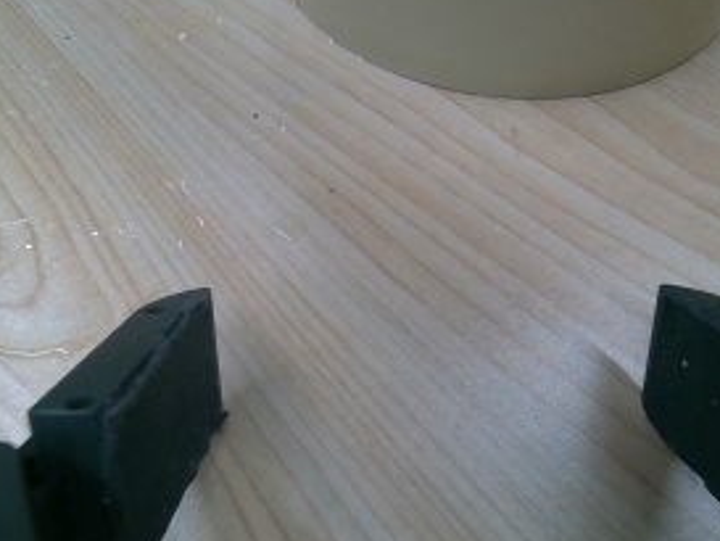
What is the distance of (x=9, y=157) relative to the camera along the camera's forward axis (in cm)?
13.5

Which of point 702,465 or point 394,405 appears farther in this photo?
point 394,405

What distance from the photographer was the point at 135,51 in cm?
15.3

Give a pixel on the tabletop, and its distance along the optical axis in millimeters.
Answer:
[378,291], 114 millimeters

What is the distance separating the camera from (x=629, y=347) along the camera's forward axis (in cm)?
10.6

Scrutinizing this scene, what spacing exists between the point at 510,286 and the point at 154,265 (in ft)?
0.238

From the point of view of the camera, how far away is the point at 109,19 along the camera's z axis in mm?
160

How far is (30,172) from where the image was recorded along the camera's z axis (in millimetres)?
133

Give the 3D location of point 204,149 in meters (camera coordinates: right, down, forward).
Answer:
(-0.036, -0.028, 0.134)

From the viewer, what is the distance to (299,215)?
4.88 inches

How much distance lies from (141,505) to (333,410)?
4.4cm

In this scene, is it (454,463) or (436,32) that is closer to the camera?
(454,463)

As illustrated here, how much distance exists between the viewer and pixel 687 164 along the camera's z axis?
0.127 metres

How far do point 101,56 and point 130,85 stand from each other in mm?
15

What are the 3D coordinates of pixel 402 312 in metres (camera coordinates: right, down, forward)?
(0.008, 0.008, 0.112)

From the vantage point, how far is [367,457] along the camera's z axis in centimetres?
9.8

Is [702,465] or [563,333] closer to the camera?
[702,465]

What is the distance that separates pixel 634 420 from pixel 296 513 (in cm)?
6.1
